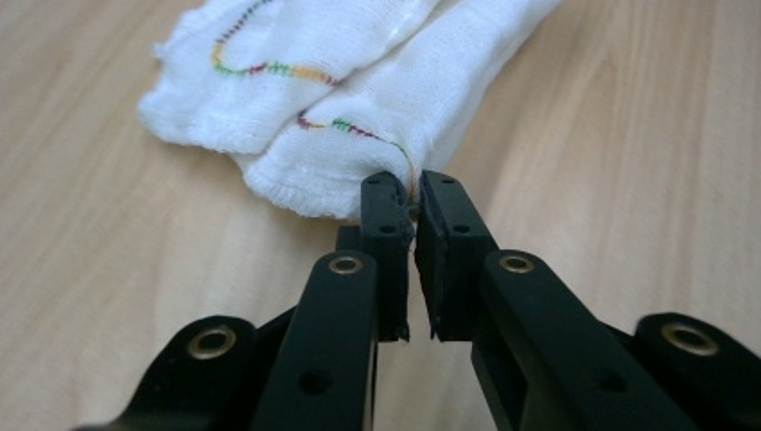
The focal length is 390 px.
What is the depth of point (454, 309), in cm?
8.5
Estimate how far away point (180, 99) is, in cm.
15.1
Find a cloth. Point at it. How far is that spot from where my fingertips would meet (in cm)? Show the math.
Where the fingertips would meet: at (397, 198), depth ≈ 10.8 cm
Cloth: at (379, 121), depth ≈ 11.8 cm
Ahead = object depth - fingertip depth = 11.8 - 10.8 = 1.0 cm
Right of the fingertips ≈ -0.5 cm
Down from the fingertips ≈ -2.4 cm
Straight-line distance = √(ahead² + right² + down²) = √(1.0² + (-0.5)² + (-2.4)²) = 2.6 cm
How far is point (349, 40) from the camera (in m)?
0.127
